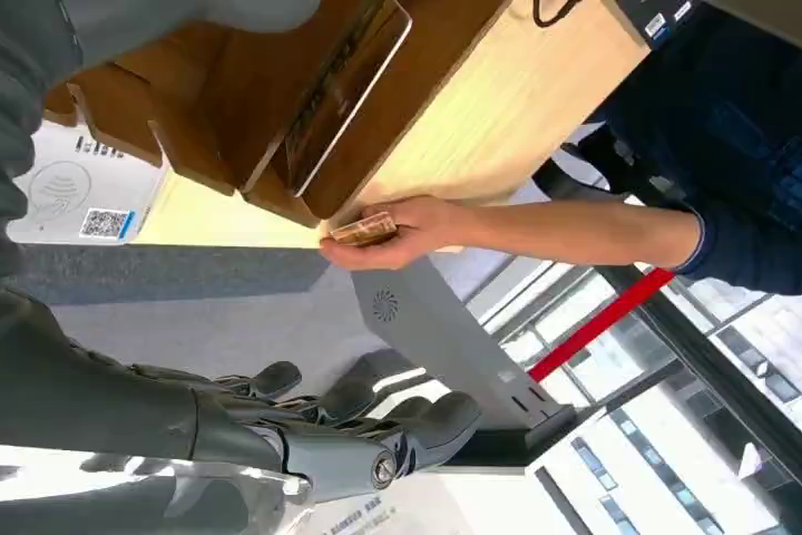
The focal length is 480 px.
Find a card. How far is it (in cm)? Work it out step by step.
Location: (374, 229)
Opposite edges: (337, 242), (395, 223)
Apparent size = √((395 − 337)² + (242 − 223)²) = 61 px
Actual size ≈ 5.5 cm
Depth = focal length × actual size / apparent size = 480 × 5.5 / 61 = 43.3 cm
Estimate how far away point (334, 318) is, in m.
2.66
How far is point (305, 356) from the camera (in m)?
2.86
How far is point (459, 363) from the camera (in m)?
1.23
